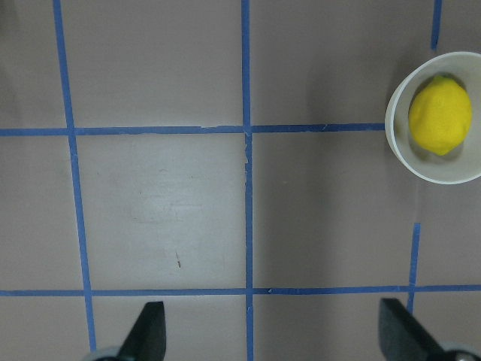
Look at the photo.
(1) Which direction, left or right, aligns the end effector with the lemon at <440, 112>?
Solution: The lemon at <440, 112> is positioned to the gripper's right.
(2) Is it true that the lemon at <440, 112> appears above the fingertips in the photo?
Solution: Yes.
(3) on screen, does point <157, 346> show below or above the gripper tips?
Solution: Point <157, 346> appears below the gripper tips in the image.
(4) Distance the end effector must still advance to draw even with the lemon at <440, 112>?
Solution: Looking down the gripper's axis, the fingertips are behind the lemon at <440, 112> by 27.0 cm.
